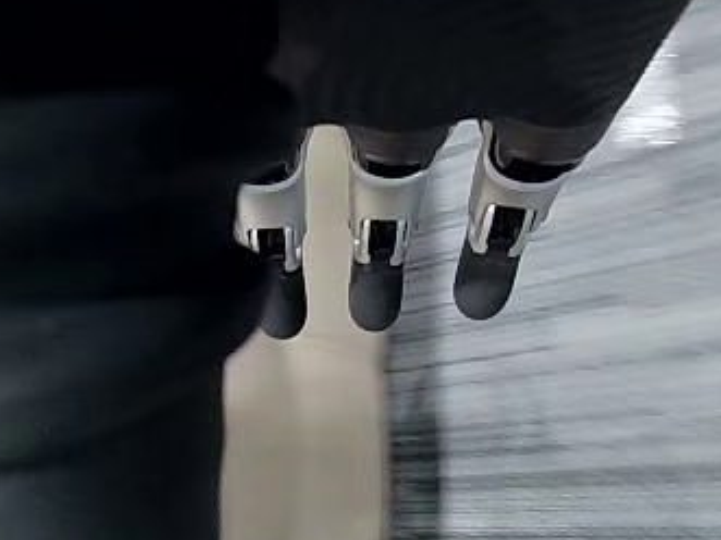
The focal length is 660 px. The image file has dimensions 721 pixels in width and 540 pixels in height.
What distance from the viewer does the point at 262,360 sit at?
0.501 metres

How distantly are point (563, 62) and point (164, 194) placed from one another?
0.055 m

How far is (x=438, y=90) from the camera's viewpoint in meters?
0.087

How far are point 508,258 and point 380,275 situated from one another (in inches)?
1.37

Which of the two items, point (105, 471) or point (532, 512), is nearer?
point (105, 471)

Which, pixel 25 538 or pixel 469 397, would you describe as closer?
pixel 25 538

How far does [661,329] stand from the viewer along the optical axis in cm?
57.4

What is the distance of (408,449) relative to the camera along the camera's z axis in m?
0.680

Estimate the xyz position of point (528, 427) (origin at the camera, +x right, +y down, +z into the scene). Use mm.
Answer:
(160, 150, 618)

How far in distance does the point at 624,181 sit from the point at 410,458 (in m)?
0.333

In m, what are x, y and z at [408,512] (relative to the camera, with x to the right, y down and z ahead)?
(0.052, 0.255, 0.664)

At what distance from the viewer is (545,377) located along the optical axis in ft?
2.030

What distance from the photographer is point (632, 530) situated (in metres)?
0.551

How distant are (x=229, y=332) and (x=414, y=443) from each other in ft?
2.111

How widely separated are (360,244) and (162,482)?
123 mm

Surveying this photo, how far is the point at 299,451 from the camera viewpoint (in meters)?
0.524

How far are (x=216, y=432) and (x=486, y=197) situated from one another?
102 mm

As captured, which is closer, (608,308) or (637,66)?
(637,66)

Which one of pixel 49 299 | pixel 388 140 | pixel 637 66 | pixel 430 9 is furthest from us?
pixel 388 140

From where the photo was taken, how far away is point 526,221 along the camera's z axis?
0.157 metres

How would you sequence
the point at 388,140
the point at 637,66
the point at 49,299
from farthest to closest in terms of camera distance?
1. the point at 388,140
2. the point at 637,66
3. the point at 49,299

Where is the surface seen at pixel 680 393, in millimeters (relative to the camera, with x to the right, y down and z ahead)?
(269, 104, 556)

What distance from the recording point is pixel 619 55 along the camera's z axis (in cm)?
9.0
